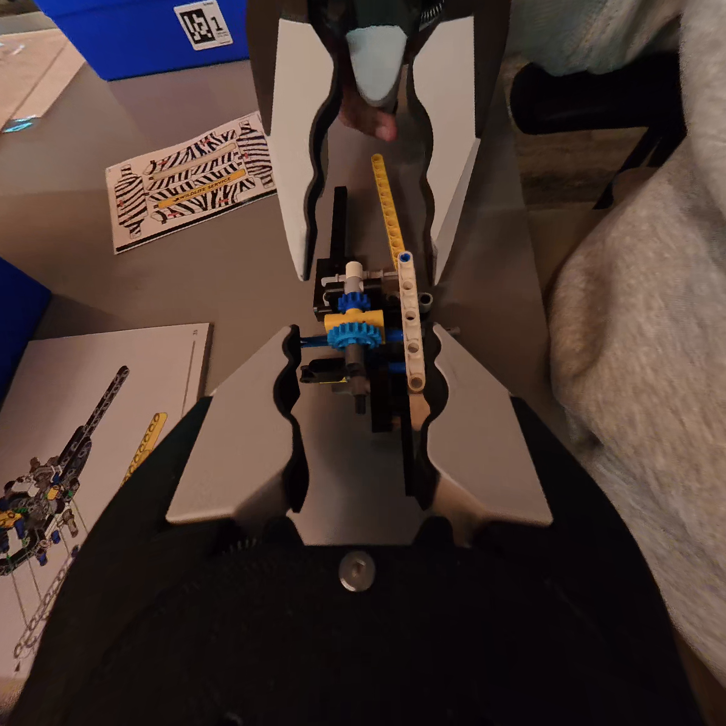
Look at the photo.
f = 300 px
- Compare the yellow beam near (x=388, y=208) with the white beam near (x=409, y=318): which one is closer to the camera?
- The white beam
- Compare the lego assembly near (x=363, y=337) with the grey table near (x=243, y=283): which one is closer to the camera?
- The lego assembly
- Compare the point at (x=383, y=25) with the zebra sticker sheet near (x=193, y=185): which one is closer to the camera?
- The point at (x=383, y=25)
- Compare the point at (x=329, y=316) with the point at (x=231, y=27): which one is closer to the camera?
- The point at (x=329, y=316)
- Compare the instruction booklet near (x=106, y=412) with the point at (x=52, y=90): which one is closer to the camera?
- The instruction booklet near (x=106, y=412)
